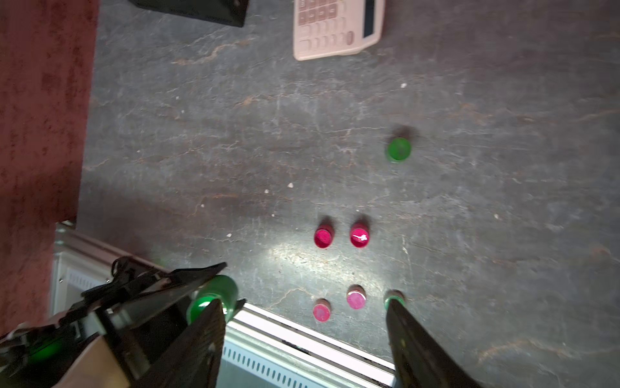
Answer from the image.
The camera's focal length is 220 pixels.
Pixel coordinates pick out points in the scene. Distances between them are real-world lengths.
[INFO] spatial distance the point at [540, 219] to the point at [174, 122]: 64.8cm
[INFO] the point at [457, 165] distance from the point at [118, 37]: 70.5cm
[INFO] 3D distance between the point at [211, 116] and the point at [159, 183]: 18.1cm
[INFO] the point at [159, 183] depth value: 46.5cm
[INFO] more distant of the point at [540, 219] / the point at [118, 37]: The point at [118, 37]
